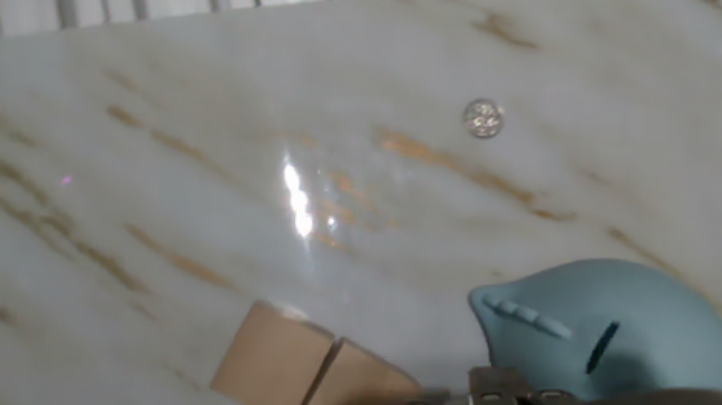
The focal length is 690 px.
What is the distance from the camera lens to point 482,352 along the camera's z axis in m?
0.41

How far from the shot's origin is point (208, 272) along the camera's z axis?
1.333ft

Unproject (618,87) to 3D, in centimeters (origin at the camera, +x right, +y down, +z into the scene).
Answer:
(16.0, -7.1, 43.0)

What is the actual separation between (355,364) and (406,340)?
0.06 meters

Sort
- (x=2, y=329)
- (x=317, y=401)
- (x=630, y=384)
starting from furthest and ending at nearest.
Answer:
(x=2, y=329) → (x=317, y=401) → (x=630, y=384)

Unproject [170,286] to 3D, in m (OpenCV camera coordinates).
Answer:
(-0.111, 0.049, 0.405)

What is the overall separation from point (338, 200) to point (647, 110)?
200mm

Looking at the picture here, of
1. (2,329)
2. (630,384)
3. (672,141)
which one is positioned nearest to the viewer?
(630,384)

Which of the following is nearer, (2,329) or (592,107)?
(2,329)

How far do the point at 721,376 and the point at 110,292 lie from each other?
32.1cm

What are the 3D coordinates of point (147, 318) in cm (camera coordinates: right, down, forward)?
(-12.3, 6.7, 40.2)

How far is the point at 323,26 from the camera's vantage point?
428 millimetres

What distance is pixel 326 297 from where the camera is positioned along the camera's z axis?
0.41 m

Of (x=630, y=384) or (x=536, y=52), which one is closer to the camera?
(x=630, y=384)

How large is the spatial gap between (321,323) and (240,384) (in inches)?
2.70

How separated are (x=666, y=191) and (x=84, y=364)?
360mm

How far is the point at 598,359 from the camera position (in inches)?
12.05

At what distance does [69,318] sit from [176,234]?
76mm

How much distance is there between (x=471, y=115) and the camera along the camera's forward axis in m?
0.42

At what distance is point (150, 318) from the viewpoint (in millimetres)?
402

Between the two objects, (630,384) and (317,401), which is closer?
(630,384)

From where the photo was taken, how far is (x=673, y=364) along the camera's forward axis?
300 mm

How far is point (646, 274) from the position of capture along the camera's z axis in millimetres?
335
